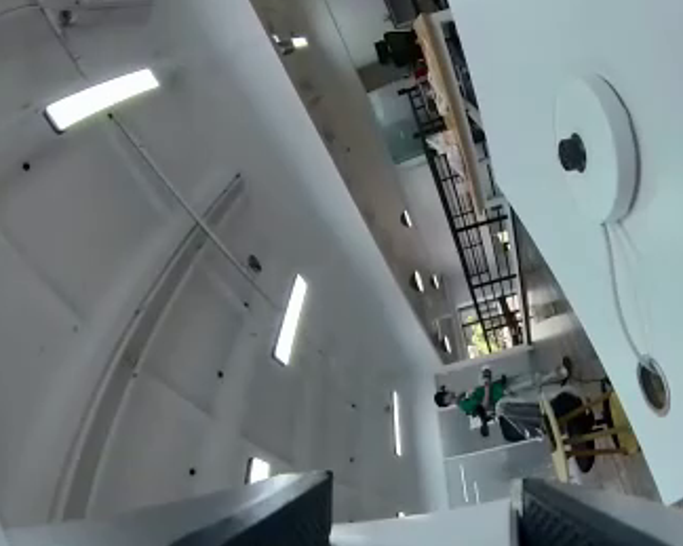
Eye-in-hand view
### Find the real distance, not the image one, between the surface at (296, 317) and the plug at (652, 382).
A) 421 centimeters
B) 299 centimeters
B

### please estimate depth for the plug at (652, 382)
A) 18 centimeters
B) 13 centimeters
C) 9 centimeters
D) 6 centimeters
A

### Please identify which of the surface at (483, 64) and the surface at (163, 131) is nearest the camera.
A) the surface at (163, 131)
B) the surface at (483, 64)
B

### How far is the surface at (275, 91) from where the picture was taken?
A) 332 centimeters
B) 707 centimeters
A

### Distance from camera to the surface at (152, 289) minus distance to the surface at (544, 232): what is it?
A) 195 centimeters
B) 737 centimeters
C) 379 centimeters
A

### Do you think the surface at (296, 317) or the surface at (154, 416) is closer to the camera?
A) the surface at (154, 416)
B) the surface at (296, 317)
A

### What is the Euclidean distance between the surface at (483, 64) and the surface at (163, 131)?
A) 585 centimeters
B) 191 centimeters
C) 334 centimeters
C

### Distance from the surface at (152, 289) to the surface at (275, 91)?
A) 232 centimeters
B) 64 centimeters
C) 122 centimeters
A

